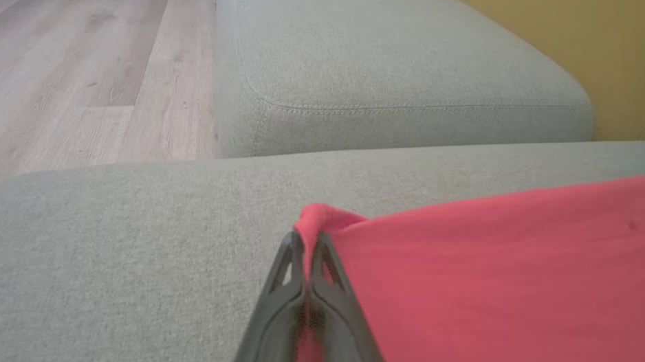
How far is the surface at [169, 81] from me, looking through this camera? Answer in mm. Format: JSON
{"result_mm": 1122}
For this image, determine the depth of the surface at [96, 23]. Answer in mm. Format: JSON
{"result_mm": 1460}
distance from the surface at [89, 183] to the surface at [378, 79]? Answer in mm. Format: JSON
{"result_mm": 344}
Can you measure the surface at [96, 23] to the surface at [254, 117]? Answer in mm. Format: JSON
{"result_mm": 1519}
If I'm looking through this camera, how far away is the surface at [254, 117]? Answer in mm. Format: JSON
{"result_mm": 416}
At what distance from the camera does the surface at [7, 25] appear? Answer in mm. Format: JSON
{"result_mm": 1358}
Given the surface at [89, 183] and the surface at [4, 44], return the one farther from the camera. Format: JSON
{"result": "surface at [4, 44]"}
